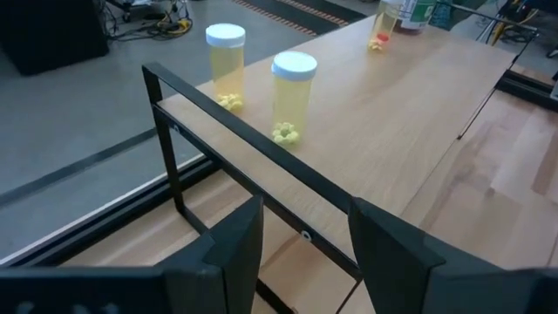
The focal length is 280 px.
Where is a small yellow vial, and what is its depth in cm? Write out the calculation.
Location: (225, 35)
Endpoints: (211, 67), (243, 67)
Apparent span = 243 - 211 = 32 px
Physical span ~ 2.3 cm
Depth = focal length * physical span / apparent span = 280 * 2.3 / 32 = 20.1 cm
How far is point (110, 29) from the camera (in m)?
2.43
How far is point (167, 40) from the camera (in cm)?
247.1
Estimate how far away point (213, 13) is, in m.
3.00
